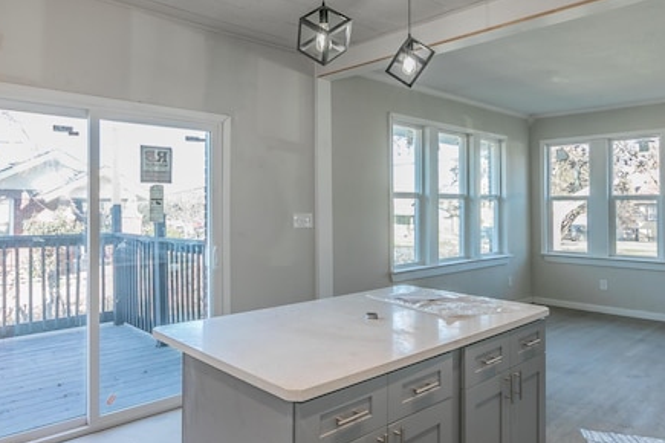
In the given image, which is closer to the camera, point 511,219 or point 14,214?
point 14,214

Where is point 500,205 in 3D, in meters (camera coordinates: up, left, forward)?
(0.22, -2.10, 6.50)

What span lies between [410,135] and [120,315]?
3.43 m

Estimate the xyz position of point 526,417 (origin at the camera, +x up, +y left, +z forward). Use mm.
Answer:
(-861, -840, 2309)

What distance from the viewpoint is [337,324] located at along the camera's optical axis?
204 cm

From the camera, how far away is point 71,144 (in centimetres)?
272

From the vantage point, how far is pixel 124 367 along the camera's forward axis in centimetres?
306

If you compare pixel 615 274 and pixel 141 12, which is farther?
pixel 615 274

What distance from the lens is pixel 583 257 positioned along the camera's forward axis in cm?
662

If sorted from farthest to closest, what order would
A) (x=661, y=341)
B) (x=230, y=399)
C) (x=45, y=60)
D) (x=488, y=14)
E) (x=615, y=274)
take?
(x=615, y=274) > (x=661, y=341) > (x=488, y=14) > (x=45, y=60) > (x=230, y=399)

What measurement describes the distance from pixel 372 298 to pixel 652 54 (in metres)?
3.35

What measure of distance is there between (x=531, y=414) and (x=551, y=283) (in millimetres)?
4974

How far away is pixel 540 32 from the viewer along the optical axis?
3.60m

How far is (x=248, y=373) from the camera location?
4.75 ft

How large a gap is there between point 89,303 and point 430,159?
3.72 m

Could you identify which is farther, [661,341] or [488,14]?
[661,341]

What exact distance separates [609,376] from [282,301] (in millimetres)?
2641

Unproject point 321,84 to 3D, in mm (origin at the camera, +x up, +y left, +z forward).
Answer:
(1134, 99, 4003)

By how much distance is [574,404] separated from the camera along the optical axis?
142 inches

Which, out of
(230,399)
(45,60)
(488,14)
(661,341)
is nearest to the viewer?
(230,399)

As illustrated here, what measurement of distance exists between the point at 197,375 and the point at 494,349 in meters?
1.19

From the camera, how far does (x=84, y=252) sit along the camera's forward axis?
2773 mm

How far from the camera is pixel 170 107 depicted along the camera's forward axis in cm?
305
